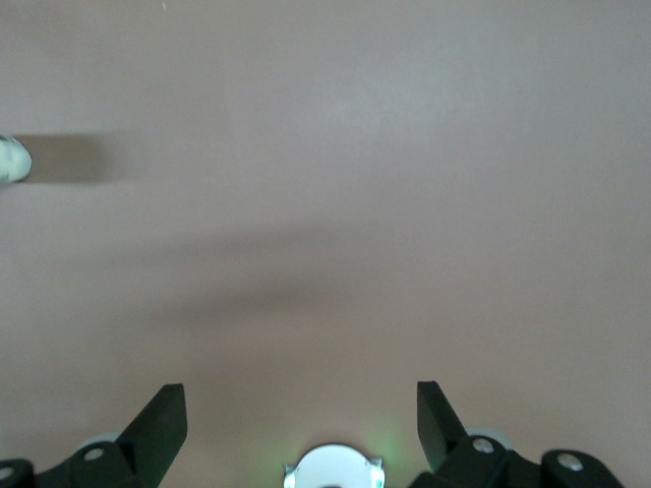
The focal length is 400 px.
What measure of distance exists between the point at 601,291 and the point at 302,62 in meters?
0.61

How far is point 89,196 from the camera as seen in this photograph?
25.08 inches

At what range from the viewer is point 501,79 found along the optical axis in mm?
584

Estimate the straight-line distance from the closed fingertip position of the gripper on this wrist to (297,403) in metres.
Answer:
0.60

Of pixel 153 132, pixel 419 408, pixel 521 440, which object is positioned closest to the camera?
pixel 419 408

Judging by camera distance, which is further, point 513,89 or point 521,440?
point 521,440

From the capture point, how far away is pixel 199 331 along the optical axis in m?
0.69

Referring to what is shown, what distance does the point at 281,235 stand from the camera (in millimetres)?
645

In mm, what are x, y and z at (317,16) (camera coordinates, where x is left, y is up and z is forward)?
(15, 334, 570)

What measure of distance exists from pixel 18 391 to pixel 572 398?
1009 millimetres

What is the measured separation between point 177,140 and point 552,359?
731 mm

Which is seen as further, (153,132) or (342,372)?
(342,372)

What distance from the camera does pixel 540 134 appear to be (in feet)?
1.97

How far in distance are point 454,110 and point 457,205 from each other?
147 millimetres

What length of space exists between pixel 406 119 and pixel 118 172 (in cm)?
46.3

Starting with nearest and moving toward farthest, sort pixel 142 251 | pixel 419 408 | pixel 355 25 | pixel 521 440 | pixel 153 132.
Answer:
pixel 419 408
pixel 355 25
pixel 153 132
pixel 142 251
pixel 521 440

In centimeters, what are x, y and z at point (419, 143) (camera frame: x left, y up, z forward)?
(-14.1, 15.7, 60.8)

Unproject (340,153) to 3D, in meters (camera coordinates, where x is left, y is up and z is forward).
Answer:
(-0.019, 0.144, 0.613)

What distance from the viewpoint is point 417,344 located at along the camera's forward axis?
683 mm

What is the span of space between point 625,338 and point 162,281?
801mm

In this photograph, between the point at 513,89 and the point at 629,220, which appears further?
the point at 629,220

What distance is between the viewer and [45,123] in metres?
0.61

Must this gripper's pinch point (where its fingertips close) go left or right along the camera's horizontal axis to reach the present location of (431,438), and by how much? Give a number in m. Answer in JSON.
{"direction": "right", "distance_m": 0.045}

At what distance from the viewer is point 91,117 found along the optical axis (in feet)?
2.00

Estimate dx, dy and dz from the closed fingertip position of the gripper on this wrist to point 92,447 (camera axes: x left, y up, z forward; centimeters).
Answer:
(5.2, 0.6, -6.0)

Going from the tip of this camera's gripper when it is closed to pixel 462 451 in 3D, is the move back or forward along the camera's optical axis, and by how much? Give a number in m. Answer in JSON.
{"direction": "back", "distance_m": 0.060}

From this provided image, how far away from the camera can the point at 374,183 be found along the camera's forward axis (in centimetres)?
62.3
